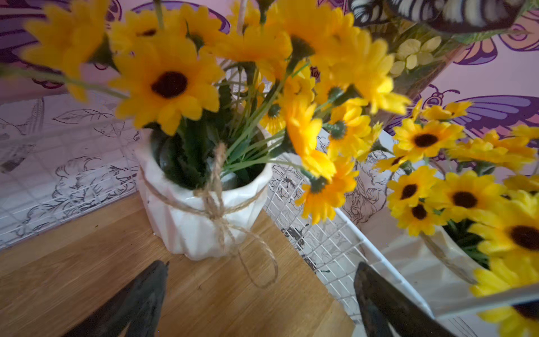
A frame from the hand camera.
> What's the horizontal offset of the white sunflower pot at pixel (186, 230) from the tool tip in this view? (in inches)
Should be 1.7 inches left.
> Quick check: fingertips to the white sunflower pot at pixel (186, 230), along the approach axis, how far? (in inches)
Still 0.8 inches.
